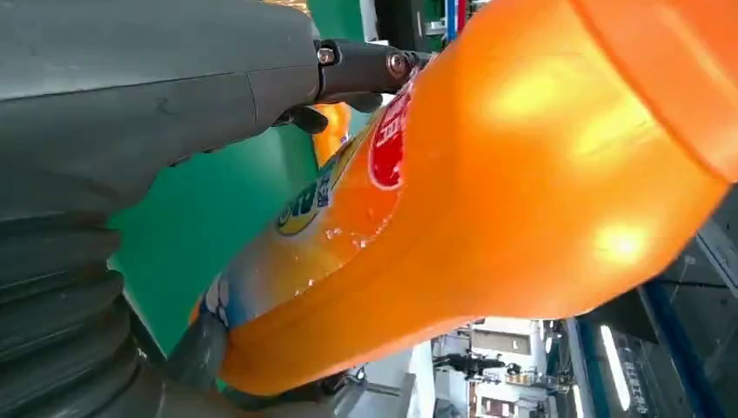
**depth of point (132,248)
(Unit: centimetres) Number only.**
33.6

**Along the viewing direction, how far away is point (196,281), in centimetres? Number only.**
41.1

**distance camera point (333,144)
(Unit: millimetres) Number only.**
624

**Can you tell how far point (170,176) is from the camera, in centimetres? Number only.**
37.5

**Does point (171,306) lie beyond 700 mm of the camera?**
No.

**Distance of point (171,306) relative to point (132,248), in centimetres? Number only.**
7.7

